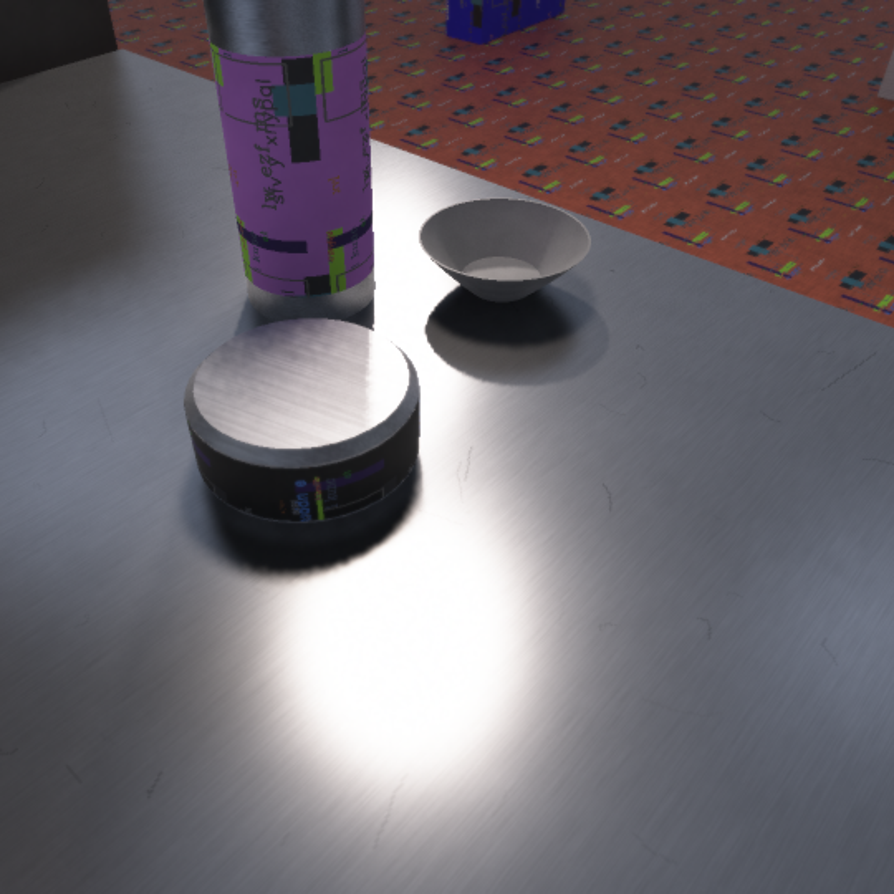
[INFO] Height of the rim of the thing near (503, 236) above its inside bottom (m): 0.022
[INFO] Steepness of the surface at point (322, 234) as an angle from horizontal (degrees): 90
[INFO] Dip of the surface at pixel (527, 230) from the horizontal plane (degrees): 46
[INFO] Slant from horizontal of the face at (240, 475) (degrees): 90
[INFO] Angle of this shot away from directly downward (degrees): 48
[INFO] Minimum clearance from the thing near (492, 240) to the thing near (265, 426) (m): 0.063
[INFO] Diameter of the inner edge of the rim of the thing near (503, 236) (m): 0.078
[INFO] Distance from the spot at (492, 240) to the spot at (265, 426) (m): 0.196
